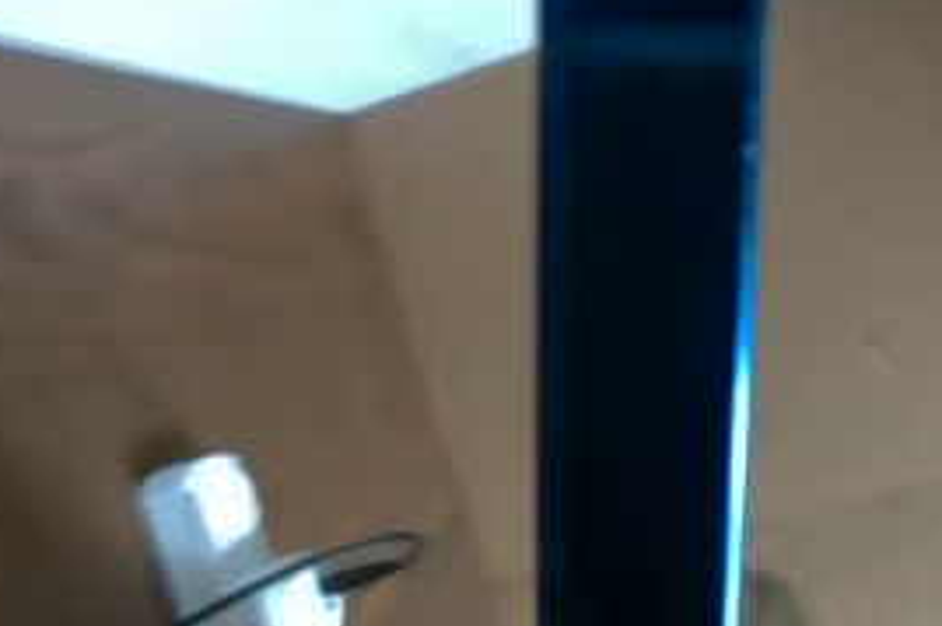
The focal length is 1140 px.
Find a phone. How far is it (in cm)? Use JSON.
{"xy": [649, 313], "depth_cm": 5.5}
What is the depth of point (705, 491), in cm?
5.7
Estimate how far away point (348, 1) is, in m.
0.652
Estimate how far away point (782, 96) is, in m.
0.875
